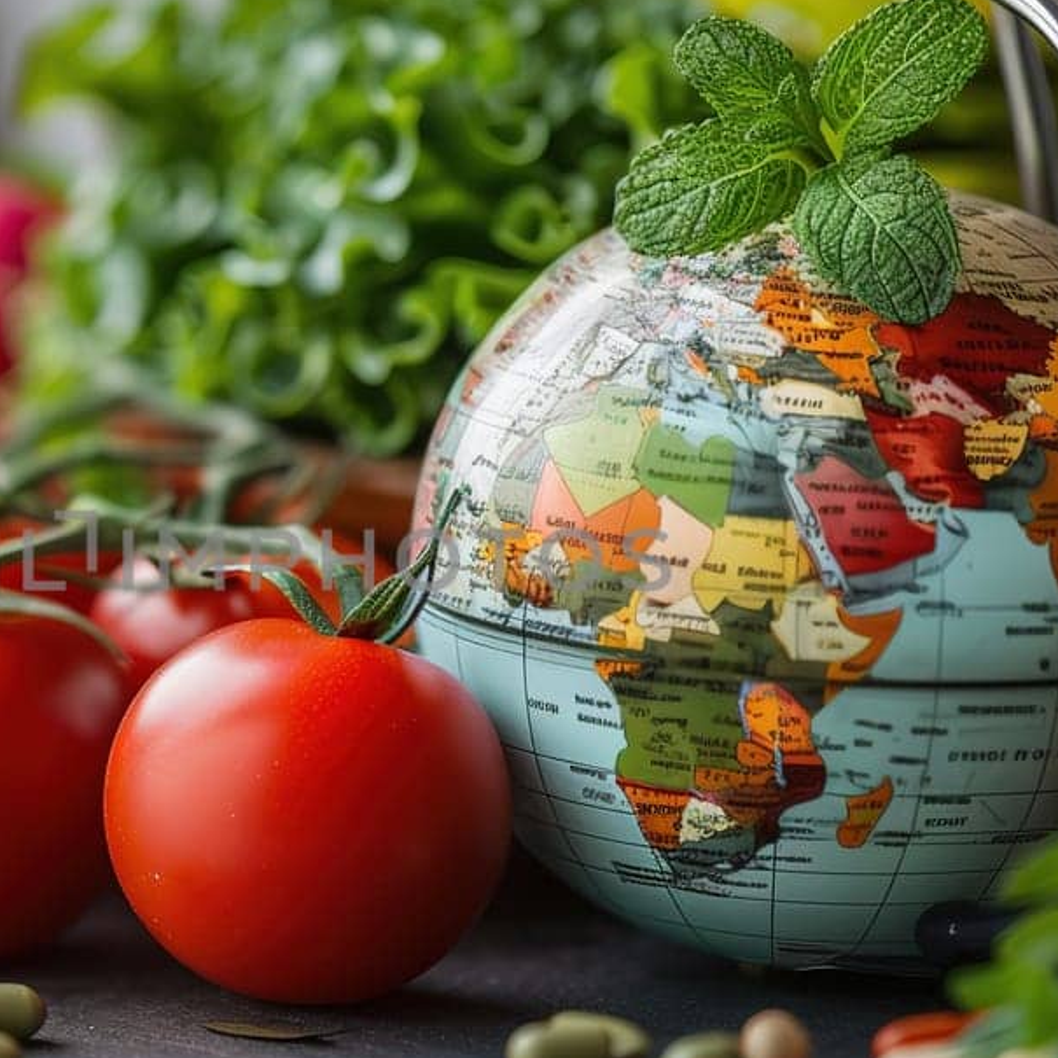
| true width of the tomato on the vine at pixel [308, 803] | 64 mm. |
| the globe at pixel [815, 576] depth from viewpoint | 592 mm. |
| distance from camera to the tomato on the vine at pixel [308, 803] | 607 mm. |
